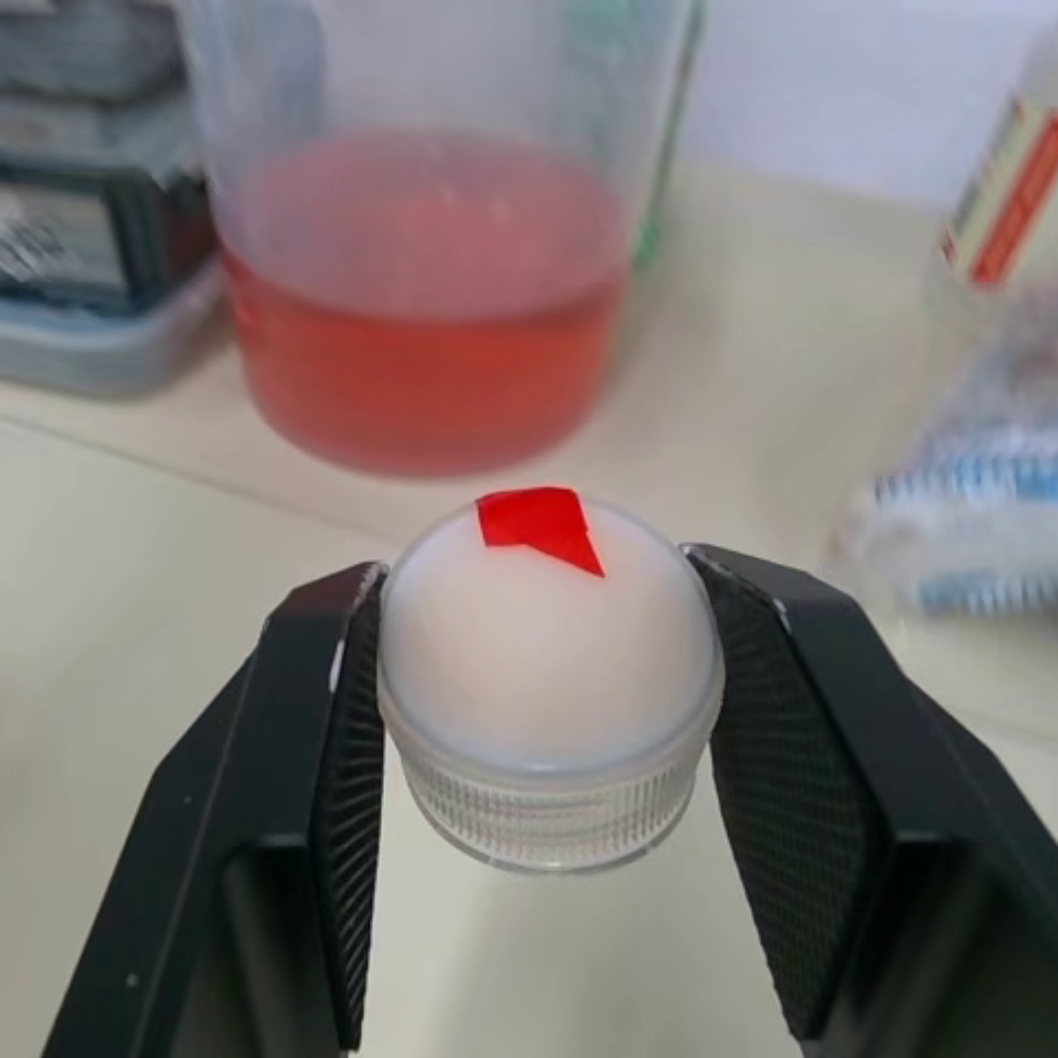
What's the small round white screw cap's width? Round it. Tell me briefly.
I'd say 0.03 meters.
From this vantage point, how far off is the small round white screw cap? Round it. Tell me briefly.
The camera is 0.08 meters from the small round white screw cap.
